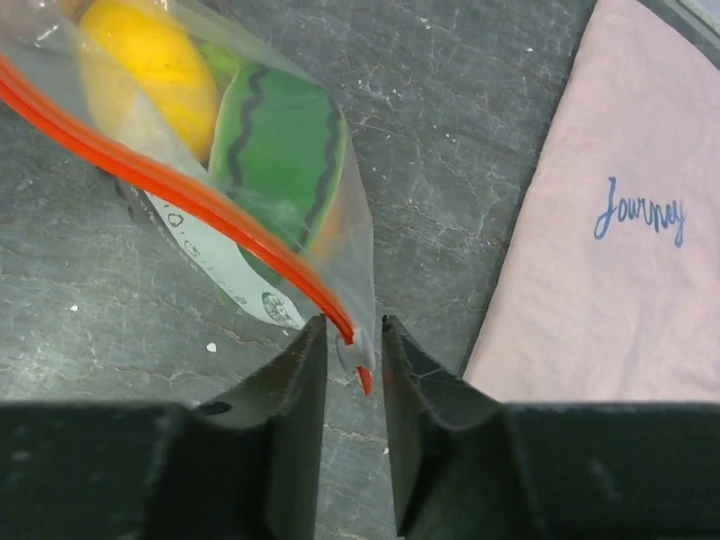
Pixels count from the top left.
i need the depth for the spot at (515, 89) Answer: approx. 41.4cm
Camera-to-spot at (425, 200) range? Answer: approx. 37.8cm
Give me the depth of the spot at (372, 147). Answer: approx. 37.2cm
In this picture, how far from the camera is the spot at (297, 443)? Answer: approx. 8.1cm
